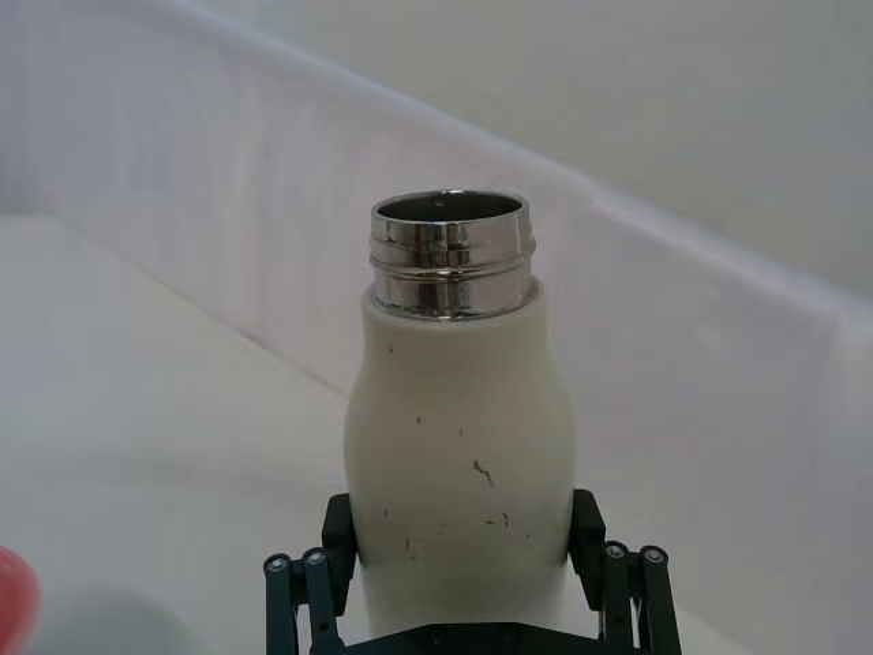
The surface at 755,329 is 25.0 cm above the table.
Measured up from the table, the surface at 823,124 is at 42.4 cm.
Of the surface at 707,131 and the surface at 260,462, the surface at 260,462 is lower.
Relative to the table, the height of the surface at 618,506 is 5.6 cm.
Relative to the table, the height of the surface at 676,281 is 25.8 cm.
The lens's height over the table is 28.9 cm.
